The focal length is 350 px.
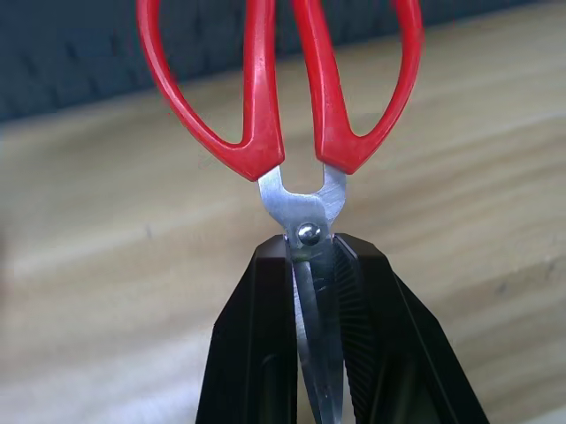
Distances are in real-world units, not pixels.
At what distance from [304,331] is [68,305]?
5.46 inches

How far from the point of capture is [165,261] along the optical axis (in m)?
0.182

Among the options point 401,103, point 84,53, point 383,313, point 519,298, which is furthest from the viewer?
point 84,53

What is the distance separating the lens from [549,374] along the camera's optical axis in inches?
5.97

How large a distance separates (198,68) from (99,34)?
59 mm

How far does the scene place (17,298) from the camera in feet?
0.579

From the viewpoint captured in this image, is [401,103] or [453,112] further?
[453,112]

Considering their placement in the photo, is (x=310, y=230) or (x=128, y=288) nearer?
(x=310, y=230)

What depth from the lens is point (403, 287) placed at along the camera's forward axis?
0.247ft

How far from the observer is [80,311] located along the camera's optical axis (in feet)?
0.563

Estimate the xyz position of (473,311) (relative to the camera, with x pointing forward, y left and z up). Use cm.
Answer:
(16.5, -9.1, -4.7)

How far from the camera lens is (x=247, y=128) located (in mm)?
87

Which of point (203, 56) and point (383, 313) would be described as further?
point (203, 56)

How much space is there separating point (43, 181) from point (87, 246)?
0.057 m

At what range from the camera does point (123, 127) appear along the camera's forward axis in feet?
0.734

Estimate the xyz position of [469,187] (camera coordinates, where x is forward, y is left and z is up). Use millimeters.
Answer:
(195, -105, 15)

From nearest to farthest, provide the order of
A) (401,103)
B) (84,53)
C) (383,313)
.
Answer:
1. (383,313)
2. (401,103)
3. (84,53)

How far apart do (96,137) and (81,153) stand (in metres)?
0.014

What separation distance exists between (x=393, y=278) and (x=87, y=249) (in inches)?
6.69

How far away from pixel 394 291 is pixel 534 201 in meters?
0.167

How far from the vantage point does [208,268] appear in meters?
0.179

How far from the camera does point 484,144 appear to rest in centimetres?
20.8

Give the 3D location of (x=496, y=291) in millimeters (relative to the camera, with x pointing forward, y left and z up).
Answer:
(168, -105, -38)
